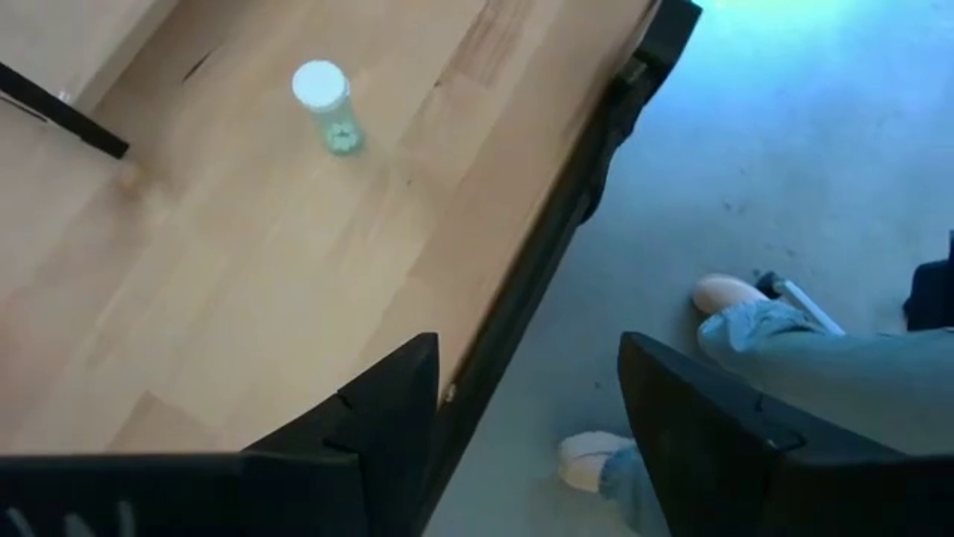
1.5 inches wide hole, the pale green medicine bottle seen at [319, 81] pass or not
yes
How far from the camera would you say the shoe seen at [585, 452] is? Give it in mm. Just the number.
986
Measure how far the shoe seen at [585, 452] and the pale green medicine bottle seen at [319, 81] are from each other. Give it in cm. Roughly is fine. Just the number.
92
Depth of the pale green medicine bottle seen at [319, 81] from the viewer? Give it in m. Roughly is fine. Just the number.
0.24
